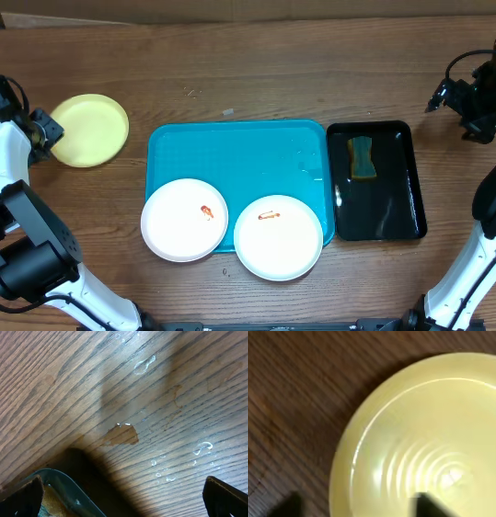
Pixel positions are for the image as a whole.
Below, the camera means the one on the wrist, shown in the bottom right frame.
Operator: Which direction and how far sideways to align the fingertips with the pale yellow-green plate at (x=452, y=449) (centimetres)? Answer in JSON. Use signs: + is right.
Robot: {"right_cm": 6.5}
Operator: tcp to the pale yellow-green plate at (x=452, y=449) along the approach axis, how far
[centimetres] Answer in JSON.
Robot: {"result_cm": 6.4}
